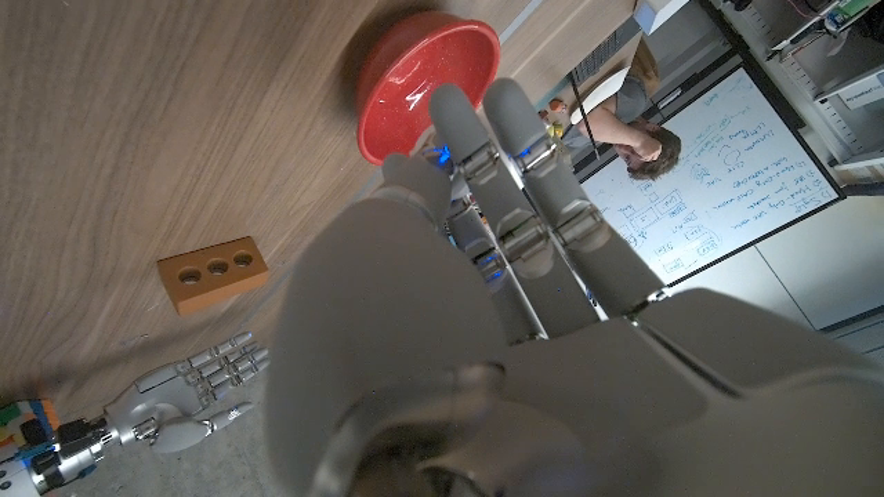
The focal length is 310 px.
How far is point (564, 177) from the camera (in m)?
0.111
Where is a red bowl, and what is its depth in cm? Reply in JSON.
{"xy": [444, 47], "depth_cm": 32.0}
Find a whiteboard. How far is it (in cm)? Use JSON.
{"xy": [747, 184], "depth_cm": 162.8}
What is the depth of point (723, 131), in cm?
163.9
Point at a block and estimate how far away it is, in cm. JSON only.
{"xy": [207, 275], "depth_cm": 36.6}
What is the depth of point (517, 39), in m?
0.394
